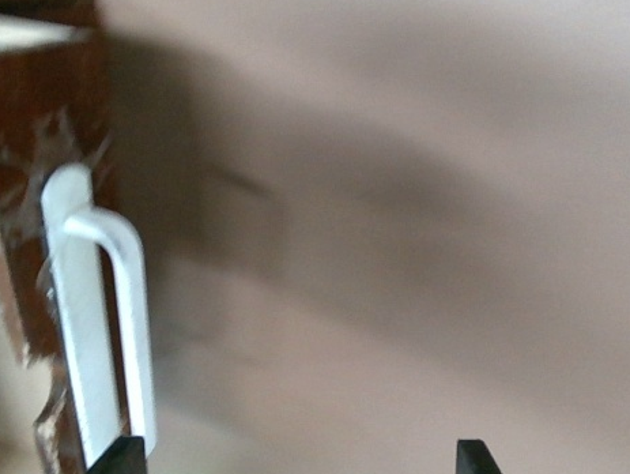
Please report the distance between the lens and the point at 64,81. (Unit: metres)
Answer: 0.265
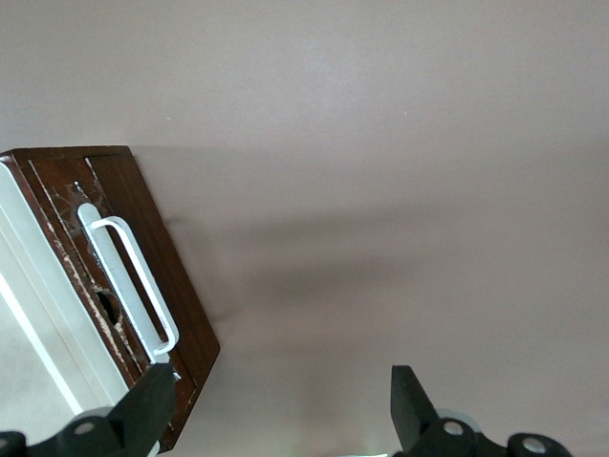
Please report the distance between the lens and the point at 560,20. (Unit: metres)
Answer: 0.471
